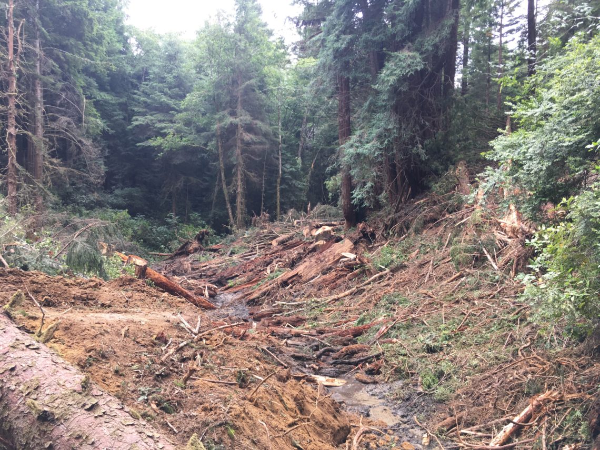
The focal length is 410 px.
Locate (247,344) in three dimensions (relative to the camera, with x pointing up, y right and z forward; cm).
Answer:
(-182, -81, 624)

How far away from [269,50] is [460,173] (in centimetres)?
1739

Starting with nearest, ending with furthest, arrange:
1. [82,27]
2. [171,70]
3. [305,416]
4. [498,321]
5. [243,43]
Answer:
[305,416] < [498,321] < [82,27] < [243,43] < [171,70]

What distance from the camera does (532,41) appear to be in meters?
14.4

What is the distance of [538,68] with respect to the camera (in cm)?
741

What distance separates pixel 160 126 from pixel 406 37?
18179 mm

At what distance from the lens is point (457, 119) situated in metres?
12.9

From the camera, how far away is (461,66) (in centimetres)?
2375

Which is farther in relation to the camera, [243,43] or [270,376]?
[243,43]

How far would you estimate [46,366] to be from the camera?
111 inches

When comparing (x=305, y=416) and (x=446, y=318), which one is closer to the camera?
(x=305, y=416)

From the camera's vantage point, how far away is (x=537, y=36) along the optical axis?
59.5 feet

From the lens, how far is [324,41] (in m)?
15.3

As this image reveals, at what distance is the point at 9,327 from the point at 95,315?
1834 millimetres

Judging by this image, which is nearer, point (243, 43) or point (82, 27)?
point (82, 27)

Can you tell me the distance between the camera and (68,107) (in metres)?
20.6

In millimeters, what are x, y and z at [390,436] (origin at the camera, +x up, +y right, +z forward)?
(-2538, 1085, 4914)

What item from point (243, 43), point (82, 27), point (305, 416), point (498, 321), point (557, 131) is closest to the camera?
point (305, 416)

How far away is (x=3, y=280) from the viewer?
508 centimetres

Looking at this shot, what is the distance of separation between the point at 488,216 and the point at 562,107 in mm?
4146

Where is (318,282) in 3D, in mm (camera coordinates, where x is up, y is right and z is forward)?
(-1594, 500, 11250)

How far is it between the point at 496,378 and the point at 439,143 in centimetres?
905

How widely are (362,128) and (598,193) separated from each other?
10144 mm
